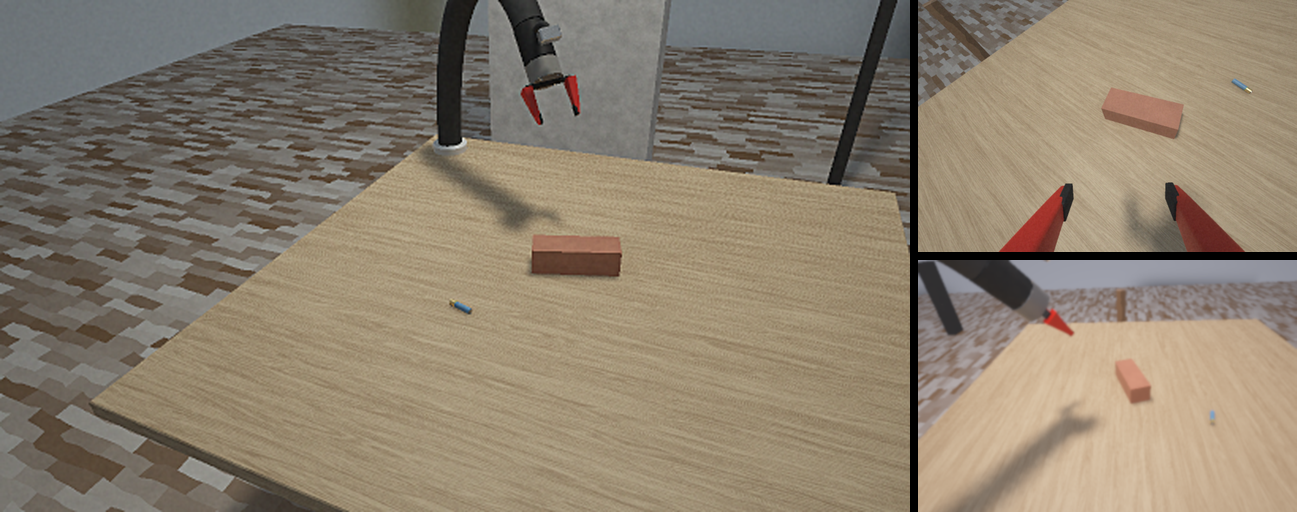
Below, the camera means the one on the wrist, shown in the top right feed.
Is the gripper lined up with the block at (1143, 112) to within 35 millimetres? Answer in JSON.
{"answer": false}
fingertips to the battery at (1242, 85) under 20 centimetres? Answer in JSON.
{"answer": false}
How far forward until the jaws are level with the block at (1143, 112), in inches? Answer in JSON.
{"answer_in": 9}
